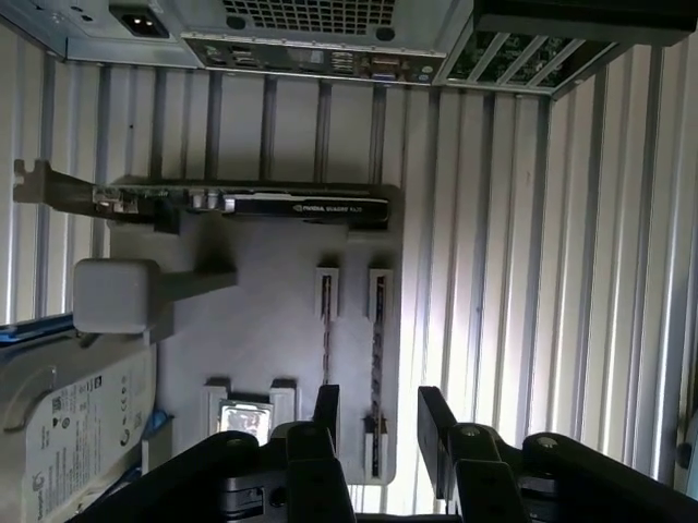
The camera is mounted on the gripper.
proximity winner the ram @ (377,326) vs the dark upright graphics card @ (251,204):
The dark upright graphics card.
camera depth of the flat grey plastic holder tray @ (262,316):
12.0 inches.
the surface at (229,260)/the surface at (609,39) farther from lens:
The surface at (229,260).
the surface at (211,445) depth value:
4.0 inches.
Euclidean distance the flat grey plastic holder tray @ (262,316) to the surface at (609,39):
9.8 inches.
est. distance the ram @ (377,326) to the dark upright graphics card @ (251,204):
5.1 inches.
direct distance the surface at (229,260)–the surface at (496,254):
7.5 inches.
